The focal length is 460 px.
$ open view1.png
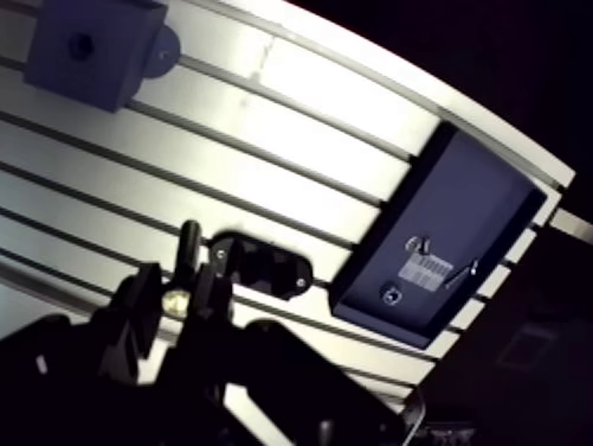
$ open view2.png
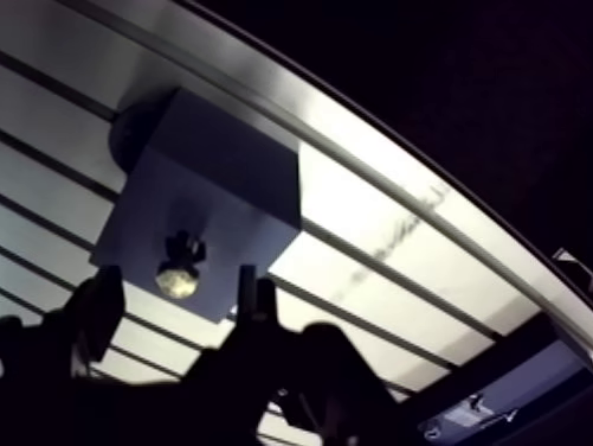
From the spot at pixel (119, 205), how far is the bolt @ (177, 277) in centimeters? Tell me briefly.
Somewhere around 4.2 cm.
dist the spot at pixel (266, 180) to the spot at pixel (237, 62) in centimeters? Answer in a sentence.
I get 6.4 cm.
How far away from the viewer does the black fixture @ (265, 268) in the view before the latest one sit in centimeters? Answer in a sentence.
That's 41.0 cm.
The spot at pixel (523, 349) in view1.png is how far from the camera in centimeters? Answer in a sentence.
That's 196.1 cm.
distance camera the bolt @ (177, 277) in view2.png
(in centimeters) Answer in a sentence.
It's roughly 17.5 cm from the lens.
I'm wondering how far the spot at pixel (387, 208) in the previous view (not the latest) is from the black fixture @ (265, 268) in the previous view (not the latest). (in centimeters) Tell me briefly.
Best guess: 12.4 cm.
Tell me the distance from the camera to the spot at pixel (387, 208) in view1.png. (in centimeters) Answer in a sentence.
Its depth is about 40.9 cm.
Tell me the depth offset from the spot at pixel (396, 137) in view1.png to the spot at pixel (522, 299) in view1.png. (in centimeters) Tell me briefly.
141.2 cm, approximately.
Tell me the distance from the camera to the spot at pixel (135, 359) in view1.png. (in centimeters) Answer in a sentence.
The depth is 13.5 cm.
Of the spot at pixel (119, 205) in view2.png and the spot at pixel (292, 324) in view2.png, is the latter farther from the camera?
yes
